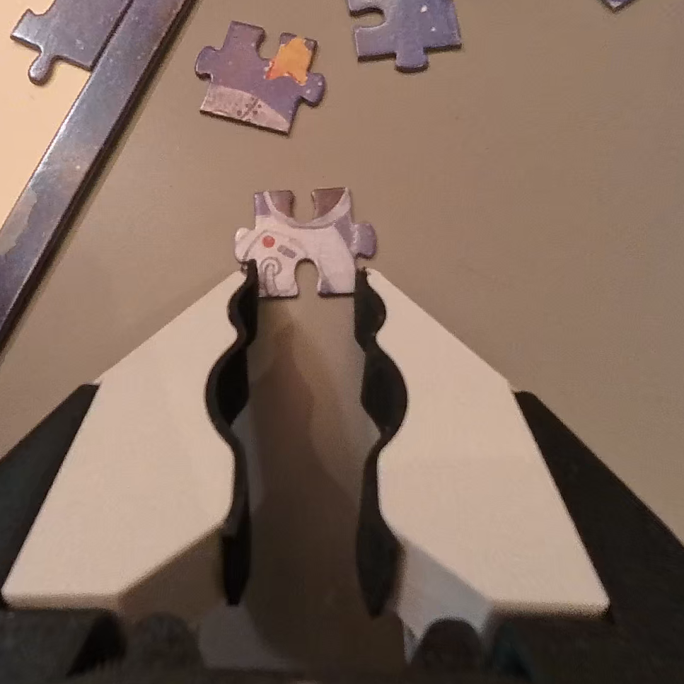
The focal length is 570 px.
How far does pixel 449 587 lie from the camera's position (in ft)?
0.223

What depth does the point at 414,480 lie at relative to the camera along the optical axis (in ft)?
0.258

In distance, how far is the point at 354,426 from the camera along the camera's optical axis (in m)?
0.149

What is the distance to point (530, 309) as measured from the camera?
0.157m

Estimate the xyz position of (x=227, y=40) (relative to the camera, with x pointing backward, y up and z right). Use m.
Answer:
(-0.168, 0.092, -0.035)

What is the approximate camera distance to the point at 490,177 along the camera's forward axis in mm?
164

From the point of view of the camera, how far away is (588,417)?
15.3 cm

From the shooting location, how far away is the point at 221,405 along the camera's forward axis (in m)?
0.096

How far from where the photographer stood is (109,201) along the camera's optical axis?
157mm

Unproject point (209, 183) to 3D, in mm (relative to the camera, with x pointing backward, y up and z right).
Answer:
(-159, 46, -39)

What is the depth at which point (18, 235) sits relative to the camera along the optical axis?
152 mm
